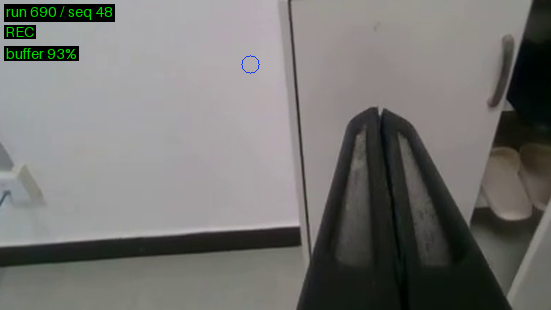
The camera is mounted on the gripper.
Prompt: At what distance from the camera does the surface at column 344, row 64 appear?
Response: 56.0 cm

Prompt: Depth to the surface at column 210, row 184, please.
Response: 118.5 cm

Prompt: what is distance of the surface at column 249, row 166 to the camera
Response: 114.1 cm

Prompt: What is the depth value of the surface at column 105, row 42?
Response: 92.8 cm

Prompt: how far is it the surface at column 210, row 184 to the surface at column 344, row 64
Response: 69.5 cm

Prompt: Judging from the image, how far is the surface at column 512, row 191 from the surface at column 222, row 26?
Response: 65.3 cm

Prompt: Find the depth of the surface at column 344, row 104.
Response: 60.2 cm

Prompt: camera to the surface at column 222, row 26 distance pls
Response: 89.1 cm

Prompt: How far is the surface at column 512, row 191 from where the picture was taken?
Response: 86.6 cm

